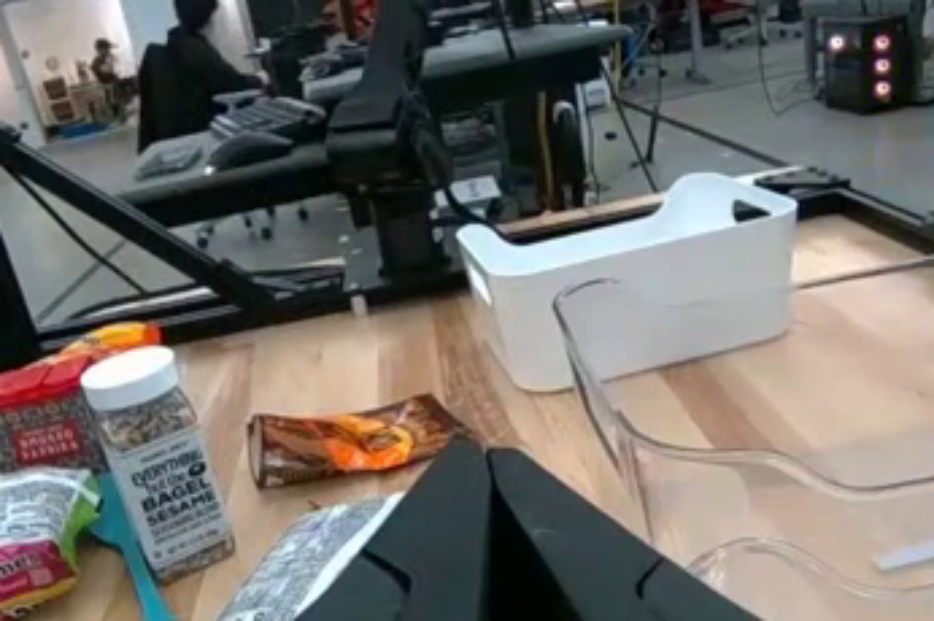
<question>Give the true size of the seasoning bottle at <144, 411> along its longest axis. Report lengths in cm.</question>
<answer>11.3 cm, roughly.</answer>
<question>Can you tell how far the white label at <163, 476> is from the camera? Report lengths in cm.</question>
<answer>I'd say 42.3 cm.</answer>
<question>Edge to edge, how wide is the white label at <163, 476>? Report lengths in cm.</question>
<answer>4.2 cm wide.</answer>
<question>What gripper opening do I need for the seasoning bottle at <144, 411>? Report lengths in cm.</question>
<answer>roughly 4.4 cm</answer>
